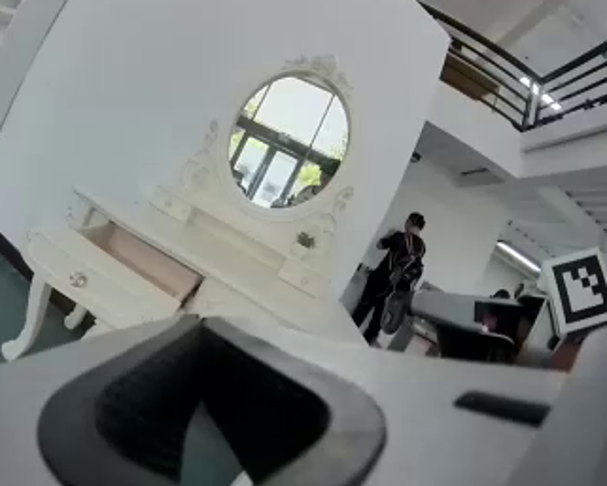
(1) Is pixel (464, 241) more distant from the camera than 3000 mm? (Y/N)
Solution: Y
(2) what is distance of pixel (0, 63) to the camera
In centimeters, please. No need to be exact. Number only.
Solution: 70
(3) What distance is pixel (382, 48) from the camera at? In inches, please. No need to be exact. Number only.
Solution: 43
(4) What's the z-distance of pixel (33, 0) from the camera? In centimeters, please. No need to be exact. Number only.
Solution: 66
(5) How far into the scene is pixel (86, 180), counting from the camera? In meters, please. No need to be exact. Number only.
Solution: 1.02
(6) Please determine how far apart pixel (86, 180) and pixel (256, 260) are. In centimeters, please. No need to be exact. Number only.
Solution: 87
